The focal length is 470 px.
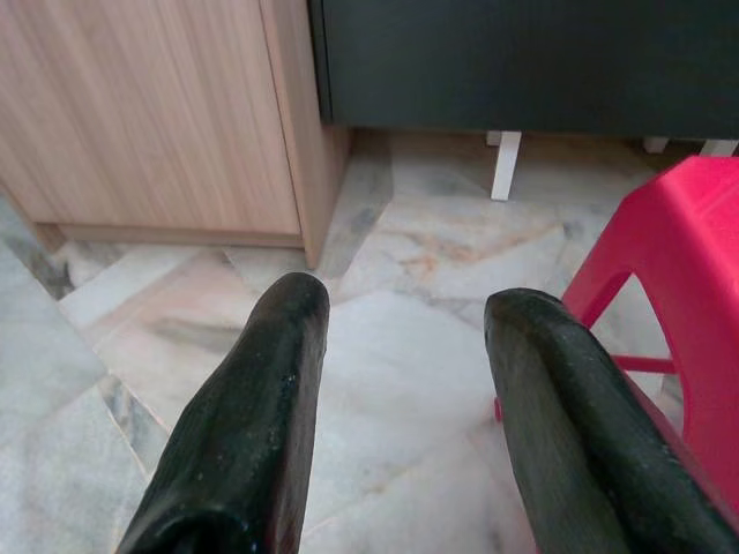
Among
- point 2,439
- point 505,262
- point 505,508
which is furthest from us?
point 505,262

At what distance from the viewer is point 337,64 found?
0.791 meters

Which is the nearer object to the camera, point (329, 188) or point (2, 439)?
point (2, 439)

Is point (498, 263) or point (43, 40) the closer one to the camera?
point (43, 40)

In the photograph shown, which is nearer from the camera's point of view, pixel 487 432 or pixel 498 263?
pixel 487 432

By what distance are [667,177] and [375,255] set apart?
629 millimetres

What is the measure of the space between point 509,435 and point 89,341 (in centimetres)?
88.5

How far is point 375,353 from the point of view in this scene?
77.7cm

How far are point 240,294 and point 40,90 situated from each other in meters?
0.440

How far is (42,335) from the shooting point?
0.813 metres

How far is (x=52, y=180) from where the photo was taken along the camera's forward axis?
82.7 cm

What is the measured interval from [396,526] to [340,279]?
17.51 inches

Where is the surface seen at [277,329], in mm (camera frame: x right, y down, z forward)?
(-15, 9, 74)

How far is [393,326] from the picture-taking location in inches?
32.17

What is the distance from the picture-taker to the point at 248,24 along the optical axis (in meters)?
0.602

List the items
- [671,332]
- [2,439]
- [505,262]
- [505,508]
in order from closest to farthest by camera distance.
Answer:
1. [671,332]
2. [505,508]
3. [2,439]
4. [505,262]

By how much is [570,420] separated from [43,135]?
93.0 centimetres

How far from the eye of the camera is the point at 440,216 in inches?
40.48

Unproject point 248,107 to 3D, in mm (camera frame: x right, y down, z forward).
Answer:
(-182, -247, 687)

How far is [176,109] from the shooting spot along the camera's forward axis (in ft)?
2.300

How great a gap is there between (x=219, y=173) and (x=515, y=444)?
774 mm

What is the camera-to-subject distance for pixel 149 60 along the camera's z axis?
0.651m

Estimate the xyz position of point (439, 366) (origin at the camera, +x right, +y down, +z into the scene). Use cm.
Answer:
(10.8, 14.7, 75.7)
